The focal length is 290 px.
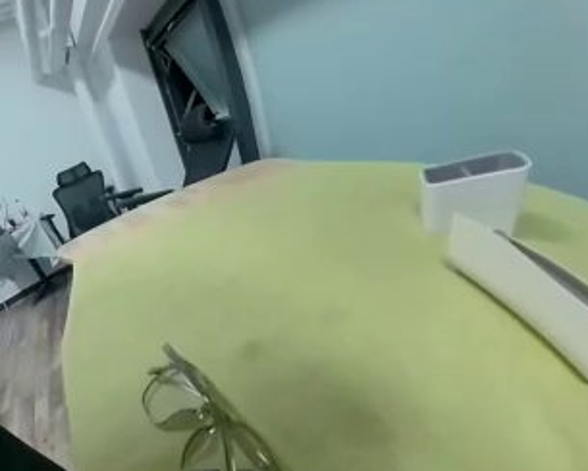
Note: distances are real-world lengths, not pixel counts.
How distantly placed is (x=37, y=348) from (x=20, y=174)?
5.784ft

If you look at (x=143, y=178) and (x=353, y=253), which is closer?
(x=353, y=253)

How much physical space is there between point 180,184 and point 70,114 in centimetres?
141.6

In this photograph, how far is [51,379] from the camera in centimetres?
108.0

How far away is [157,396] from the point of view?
0.172 m

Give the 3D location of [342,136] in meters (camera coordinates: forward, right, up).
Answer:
(1.311, 0.211, 0.428)

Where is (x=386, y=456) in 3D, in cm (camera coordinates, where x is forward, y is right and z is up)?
(12.7, 5.6, -11.2)

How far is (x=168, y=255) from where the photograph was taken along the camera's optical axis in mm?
424

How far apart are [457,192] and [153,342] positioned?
359mm

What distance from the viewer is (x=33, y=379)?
108.0cm

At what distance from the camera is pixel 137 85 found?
6.482ft

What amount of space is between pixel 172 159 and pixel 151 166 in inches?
7.28

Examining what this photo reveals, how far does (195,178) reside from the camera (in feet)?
4.948

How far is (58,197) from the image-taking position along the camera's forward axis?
212.3 cm

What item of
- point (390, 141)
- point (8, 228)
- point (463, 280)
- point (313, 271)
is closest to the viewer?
point (463, 280)

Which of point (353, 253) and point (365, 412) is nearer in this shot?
point (365, 412)

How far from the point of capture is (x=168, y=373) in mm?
193

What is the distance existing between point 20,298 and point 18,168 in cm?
128.7

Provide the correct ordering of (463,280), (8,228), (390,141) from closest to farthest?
(463,280)
(390,141)
(8,228)

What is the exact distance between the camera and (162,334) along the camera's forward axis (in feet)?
0.792

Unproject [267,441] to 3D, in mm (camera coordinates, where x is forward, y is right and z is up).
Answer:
(139, -11, -117)

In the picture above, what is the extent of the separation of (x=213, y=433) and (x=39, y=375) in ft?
5.917

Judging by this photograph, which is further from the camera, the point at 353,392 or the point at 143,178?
the point at 143,178
